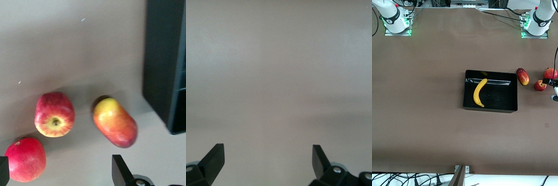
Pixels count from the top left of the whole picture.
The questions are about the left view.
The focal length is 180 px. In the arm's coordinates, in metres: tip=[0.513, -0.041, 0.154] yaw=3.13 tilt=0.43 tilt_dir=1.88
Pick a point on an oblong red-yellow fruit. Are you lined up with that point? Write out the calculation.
Oblong red-yellow fruit: pixel (115, 122)
Where the gripper would land: (52, 85)
Offset right in the picture ≈ 0.102 m
Offset up in the picture ≈ -0.056 m
Picture right, in the arm's axes = (cos(yaw), sin(yaw)) = (cos(3.13), sin(3.13)) = (-1.000, 0.012)
Picture up, in the arm's axes = (-sin(yaw), cos(yaw)) = (-0.012, -1.000)
Move = offset right × picture right + offset up × picture up = 0.102 × (-1.000, 0.012) + (-0.056) × (-0.012, -1.000) = (-0.101, 0.057) m
Target = tip + move = (0.513, -0.041) + (-0.101, 0.057) = (0.412, 0.016) m
Distance to move = √((-0.101)² + 0.057²) = 0.116 m
Lined up (within 0.02 m)? 0.116 ≥ 0.02, so no
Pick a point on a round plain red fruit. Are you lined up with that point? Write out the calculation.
Round plain red fruit: pixel (25, 159)
Where the gripper would land: (52, 85)
Offset right in the picture ≈ -0.058 m
Offset up in the picture ≈ -0.109 m
Picture right, in the arm's axes = (cos(yaw), sin(yaw)) = (cos(3.13), sin(3.13)) = (-1.000, 0.012)
Picture up, in the arm's axes = (-sin(yaw), cos(yaw)) = (-0.012, -1.000)
Move = offset right × picture right + offset up × picture up = -0.058 × (-1.000, 0.012) + (-0.109) × (-0.012, -1.000) = (0.059, 0.108) m
Target = tip + move = (0.513, -0.041) + (0.059, 0.108) = (0.572, 0.067) m
Distance to move = √(0.059² + 0.108²) = 0.123 m
Lined up (within 0.02 m)? 0.123 ≥ 0.02, so no
